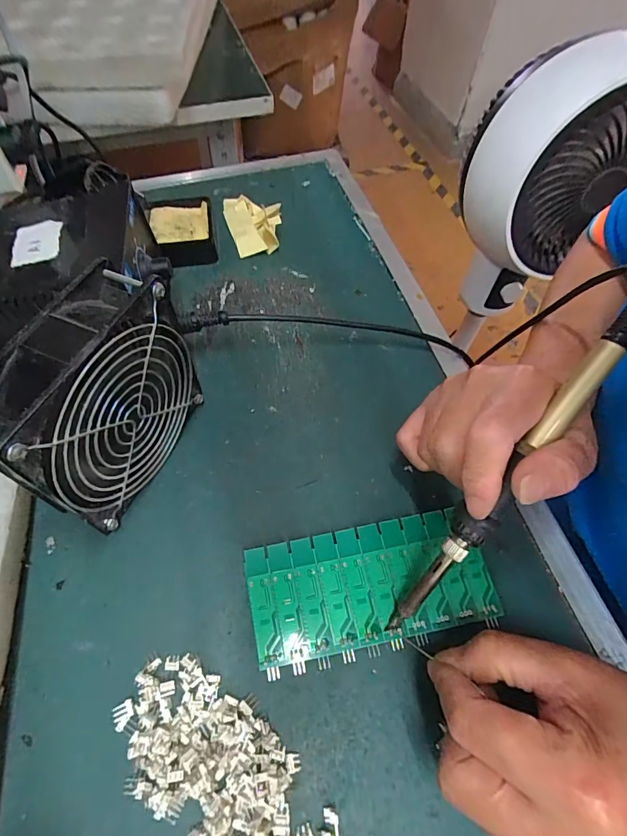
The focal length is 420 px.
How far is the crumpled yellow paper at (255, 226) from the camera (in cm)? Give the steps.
Edges: (242, 194), (242, 258)
Physical span: about 6.3 cm
Span in the image = 258 - 194 = 64 px
Depth = focal length * physical span / span in the image = 420 * 6.3 / 64 = 41.3 cm
